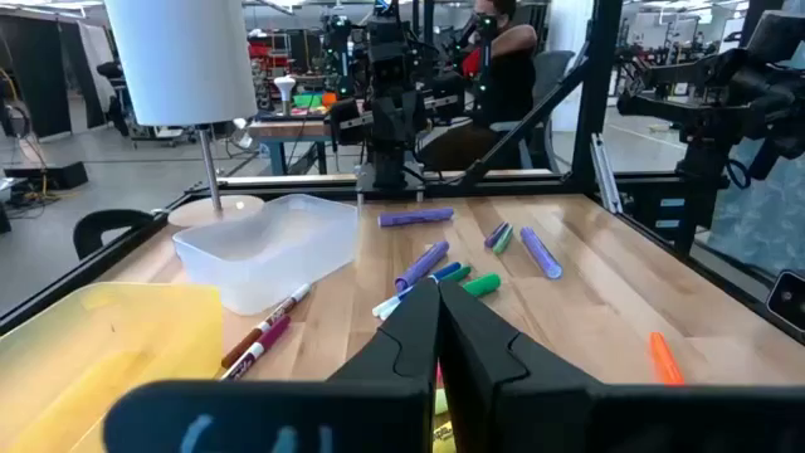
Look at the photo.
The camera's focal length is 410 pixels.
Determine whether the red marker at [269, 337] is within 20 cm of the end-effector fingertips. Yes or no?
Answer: No.
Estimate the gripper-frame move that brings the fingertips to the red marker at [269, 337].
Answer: Left by 13.4 cm, then down by 16.1 cm, then forward by 21.6 cm.
